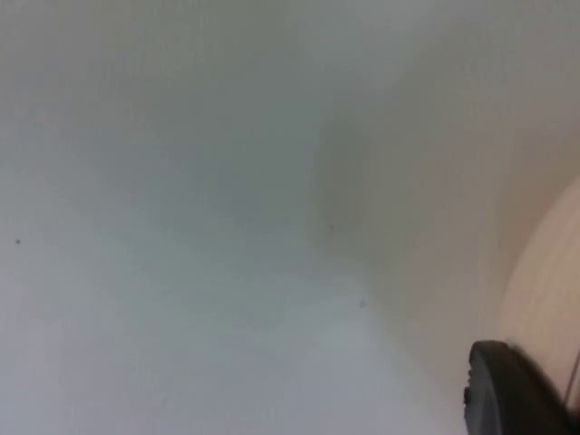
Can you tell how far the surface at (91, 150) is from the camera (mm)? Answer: 147 millimeters
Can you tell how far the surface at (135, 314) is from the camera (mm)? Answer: 158 millimeters
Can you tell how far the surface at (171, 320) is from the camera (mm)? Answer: 159 millimeters
